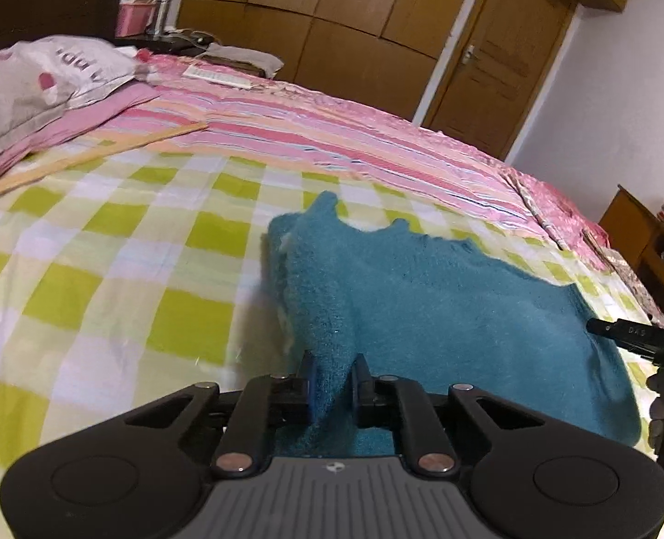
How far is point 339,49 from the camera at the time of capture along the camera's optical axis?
6.027ft

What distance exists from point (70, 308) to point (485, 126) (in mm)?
3253

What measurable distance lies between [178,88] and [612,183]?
8.332 feet

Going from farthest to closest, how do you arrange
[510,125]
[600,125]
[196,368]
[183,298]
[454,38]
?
[510,125]
[454,38]
[600,125]
[183,298]
[196,368]

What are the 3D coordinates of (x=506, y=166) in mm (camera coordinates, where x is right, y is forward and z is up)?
(683, 1187, 408)

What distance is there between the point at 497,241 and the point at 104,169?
615mm

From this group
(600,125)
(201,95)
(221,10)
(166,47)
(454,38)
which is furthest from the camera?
(454,38)

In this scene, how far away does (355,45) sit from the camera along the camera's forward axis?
5.983ft

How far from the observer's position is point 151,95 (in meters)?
0.614

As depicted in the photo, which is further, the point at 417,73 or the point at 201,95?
the point at 417,73

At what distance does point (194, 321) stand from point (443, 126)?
2997 mm

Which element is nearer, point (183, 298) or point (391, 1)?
point (183, 298)

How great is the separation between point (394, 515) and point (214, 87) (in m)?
0.990

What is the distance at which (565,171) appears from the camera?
86.72 inches

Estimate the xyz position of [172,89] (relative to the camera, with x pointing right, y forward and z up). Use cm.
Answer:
(-39.3, 69.8, 44.8)

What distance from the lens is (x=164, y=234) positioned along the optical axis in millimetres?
295

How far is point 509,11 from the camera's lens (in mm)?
1975

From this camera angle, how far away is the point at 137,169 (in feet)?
1.267

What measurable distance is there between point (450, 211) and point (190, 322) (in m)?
0.474

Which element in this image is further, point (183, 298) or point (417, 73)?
point (417, 73)

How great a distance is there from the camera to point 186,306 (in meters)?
0.241

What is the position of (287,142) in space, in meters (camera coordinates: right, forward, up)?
(-0.083, 0.615, 0.240)

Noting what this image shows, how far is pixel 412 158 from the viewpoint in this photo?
2.498 ft
